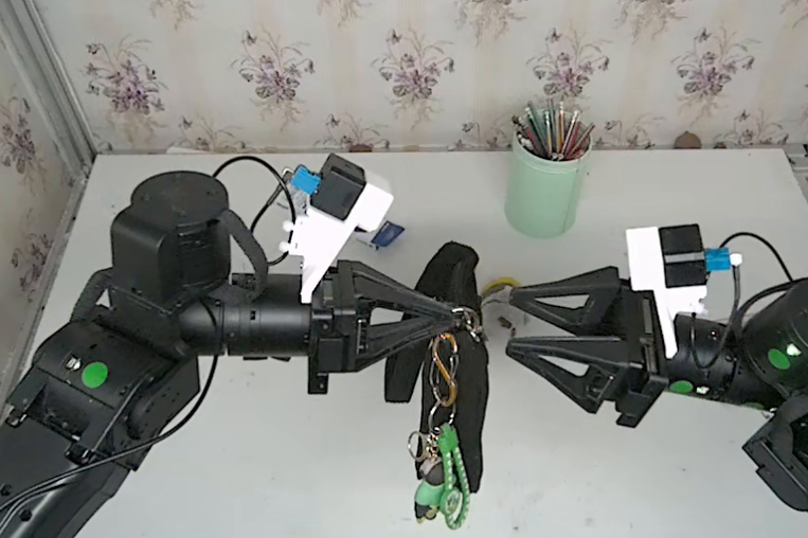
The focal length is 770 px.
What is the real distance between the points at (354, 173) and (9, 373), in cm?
78.0
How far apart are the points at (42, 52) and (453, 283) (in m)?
0.743
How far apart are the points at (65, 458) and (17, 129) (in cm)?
82.1
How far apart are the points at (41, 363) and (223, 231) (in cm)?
12.9
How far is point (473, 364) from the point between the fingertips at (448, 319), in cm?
4.2
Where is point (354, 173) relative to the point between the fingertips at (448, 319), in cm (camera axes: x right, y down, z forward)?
-6.2, -10.1, -5.8
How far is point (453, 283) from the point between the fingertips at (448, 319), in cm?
17.1
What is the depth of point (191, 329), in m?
0.498
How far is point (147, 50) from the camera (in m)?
1.140
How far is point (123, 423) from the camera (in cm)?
44.0
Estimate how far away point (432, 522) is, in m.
0.619
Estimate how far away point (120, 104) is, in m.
1.212
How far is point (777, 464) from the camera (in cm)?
51.5
